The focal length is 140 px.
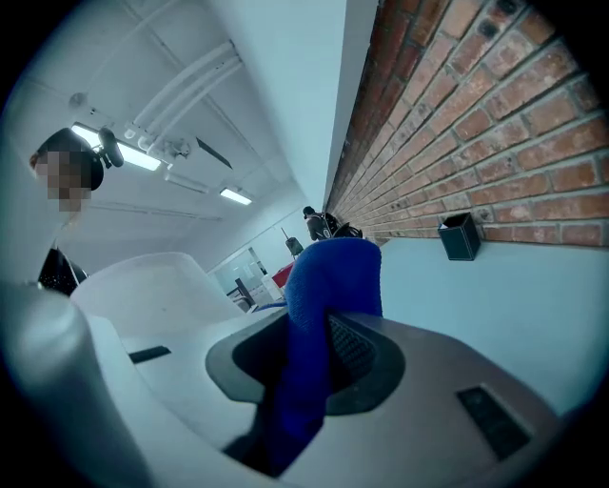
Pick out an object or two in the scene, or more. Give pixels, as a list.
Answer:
- lampshade [151, 286]

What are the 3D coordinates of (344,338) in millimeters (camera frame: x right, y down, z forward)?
(23, 60, 74)

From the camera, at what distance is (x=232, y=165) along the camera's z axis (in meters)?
2.748

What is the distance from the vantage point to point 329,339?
8.9 centimetres

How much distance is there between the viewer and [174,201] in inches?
101.48

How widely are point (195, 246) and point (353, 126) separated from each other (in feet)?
20.151

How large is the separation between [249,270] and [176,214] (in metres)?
2.891

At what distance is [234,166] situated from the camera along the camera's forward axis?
2.800 meters

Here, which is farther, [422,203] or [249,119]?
[249,119]

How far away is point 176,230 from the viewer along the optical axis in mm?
3494

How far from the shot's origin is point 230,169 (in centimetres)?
223.6

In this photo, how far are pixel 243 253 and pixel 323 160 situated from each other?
4599 millimetres

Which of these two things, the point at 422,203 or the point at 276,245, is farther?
the point at 276,245

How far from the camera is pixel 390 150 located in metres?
0.509

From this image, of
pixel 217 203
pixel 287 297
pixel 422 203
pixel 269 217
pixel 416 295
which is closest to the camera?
pixel 287 297

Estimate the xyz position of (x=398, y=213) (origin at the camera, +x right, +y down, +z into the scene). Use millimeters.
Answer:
(531, -146, 746)

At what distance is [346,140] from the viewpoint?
76.5cm

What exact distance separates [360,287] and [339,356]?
0.054 meters
